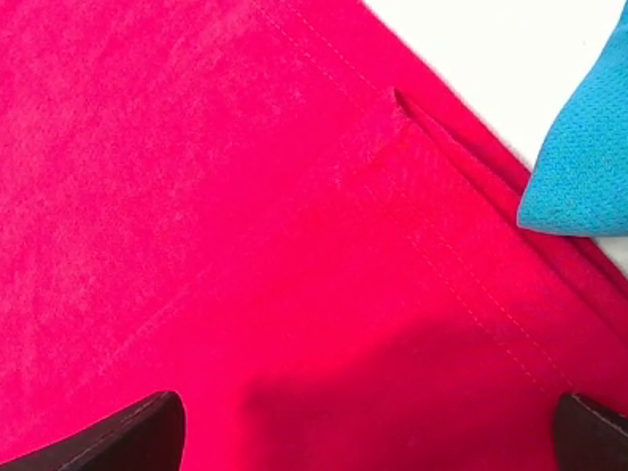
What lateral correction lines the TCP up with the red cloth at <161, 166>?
left by 5.7 centimetres

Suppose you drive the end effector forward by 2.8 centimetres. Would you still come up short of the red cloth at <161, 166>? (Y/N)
Y

